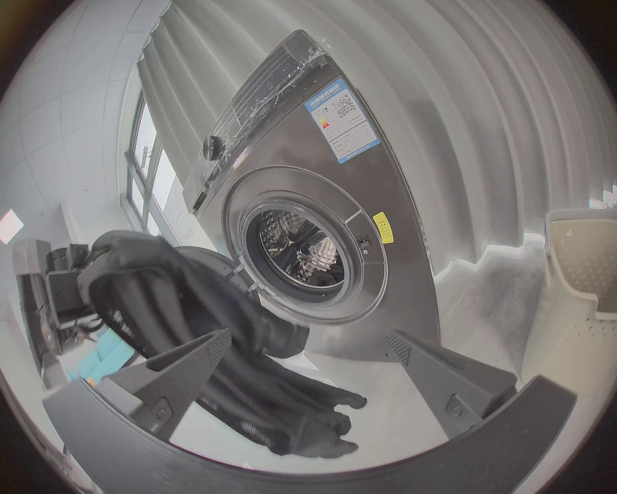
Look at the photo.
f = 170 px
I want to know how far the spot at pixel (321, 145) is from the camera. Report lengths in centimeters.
I'd say 22.9 centimetres.

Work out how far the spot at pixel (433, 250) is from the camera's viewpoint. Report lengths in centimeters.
Approximately 58.3 centimetres.

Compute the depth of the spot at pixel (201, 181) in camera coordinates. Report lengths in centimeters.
About 38.3 centimetres from the camera.

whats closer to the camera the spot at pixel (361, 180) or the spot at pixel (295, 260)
It's the spot at pixel (361, 180).

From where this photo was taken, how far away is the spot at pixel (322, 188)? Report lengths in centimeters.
Estimated at 27.1 centimetres.

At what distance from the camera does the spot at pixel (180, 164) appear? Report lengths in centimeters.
About 92.5 centimetres from the camera.

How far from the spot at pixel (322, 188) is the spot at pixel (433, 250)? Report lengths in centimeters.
roughly 58.8 centimetres

